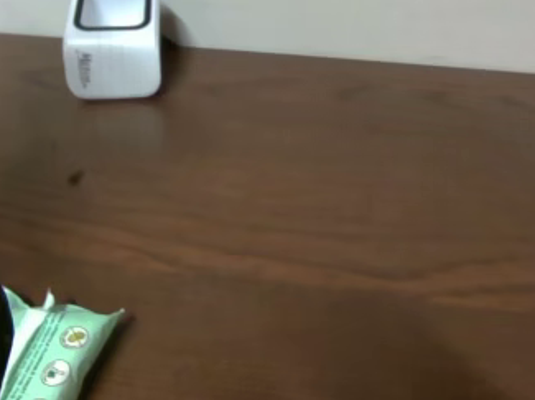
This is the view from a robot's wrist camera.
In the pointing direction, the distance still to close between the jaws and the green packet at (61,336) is 11.4 centimetres.
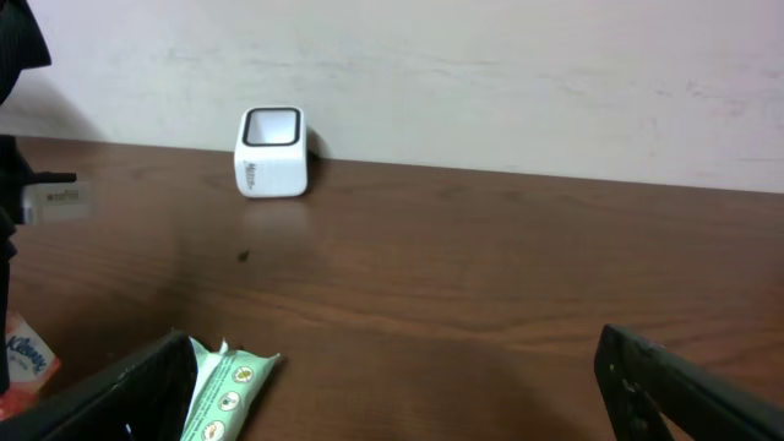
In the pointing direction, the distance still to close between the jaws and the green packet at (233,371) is 11.6 centimetres.
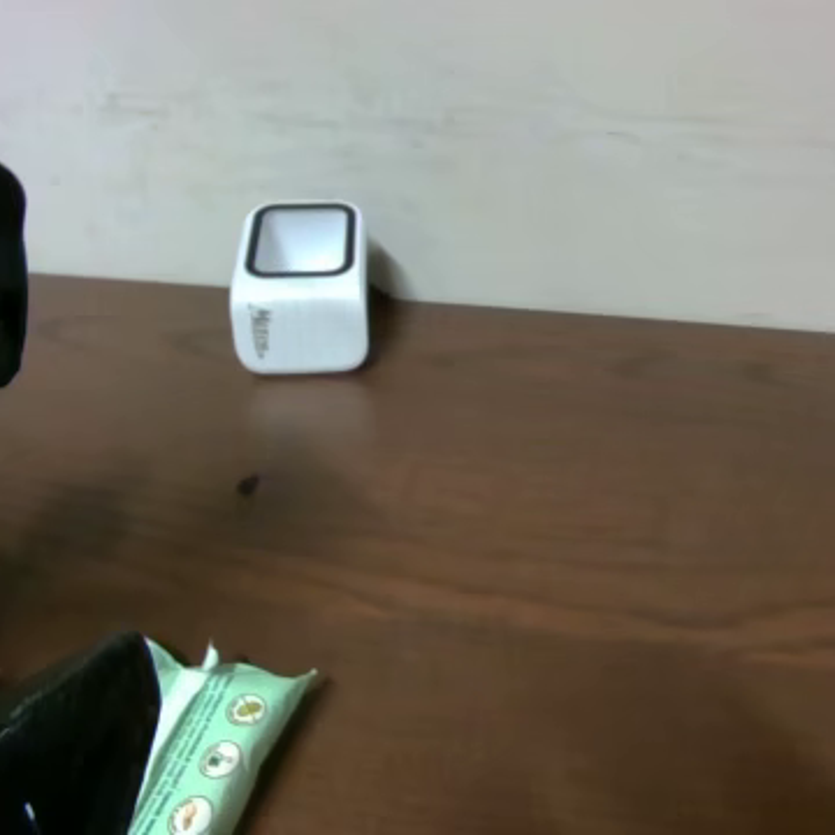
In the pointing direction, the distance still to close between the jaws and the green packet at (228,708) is 11.7 centimetres.
